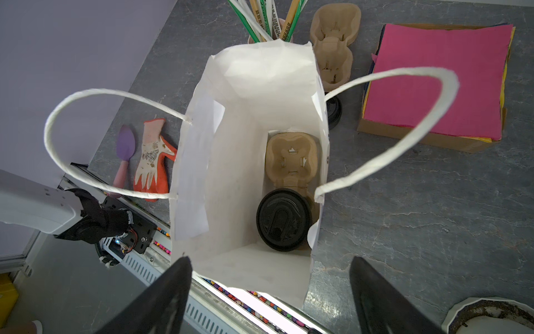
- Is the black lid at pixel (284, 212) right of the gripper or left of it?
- right
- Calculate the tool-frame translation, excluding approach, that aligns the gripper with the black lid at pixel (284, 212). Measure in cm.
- 2.3 centimetres to the right, 10.6 centimetres down
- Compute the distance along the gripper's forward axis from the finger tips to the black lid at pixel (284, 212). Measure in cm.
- 16.5 centimetres
